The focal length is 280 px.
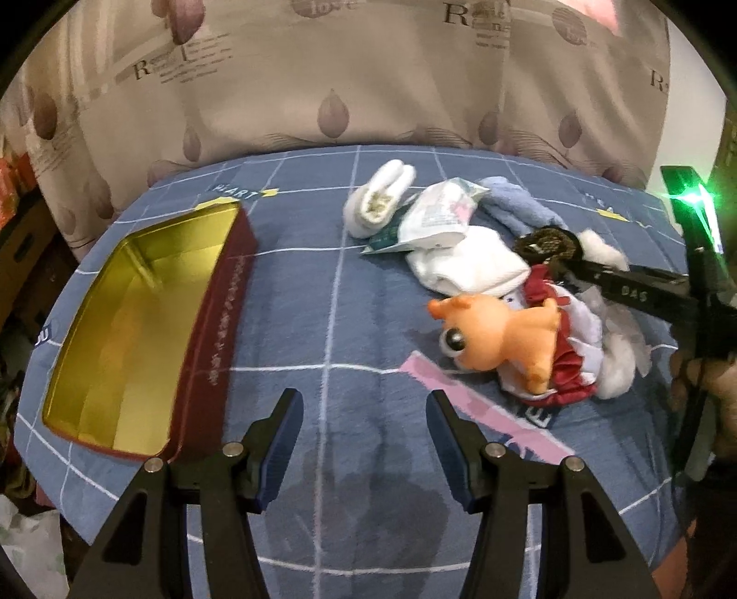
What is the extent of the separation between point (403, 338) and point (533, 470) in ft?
0.436

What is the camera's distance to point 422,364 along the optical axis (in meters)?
0.180

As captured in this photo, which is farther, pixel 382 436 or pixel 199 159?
pixel 199 159

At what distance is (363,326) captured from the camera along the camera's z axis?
0.655 feet

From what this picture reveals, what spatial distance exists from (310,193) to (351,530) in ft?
1.132

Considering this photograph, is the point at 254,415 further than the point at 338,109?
No

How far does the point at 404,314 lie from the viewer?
0.206 m

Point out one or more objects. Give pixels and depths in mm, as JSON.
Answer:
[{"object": "orange rubber animal toy", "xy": [498, 332], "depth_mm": 138}, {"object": "beige patterned curtain", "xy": [369, 83], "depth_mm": 330}, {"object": "rolled white sock", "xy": [383, 198], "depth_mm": 195}, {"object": "tissue pack", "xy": [438, 217], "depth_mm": 199}, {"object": "blue checked bedcover", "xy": [332, 300], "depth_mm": 216}]

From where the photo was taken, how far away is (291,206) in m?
0.312

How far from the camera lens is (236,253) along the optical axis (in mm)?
216

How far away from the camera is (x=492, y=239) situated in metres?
0.214

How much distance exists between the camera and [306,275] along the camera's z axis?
9.28 inches

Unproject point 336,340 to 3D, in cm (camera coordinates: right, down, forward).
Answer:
(-1.9, 1.5, 19.3)

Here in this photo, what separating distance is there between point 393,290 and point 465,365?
89 millimetres

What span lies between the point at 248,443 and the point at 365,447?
0.279 feet

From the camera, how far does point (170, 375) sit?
0.185 metres

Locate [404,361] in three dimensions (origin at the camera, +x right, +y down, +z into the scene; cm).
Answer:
(2.6, 2.8, 18.2)

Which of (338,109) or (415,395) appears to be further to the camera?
(338,109)
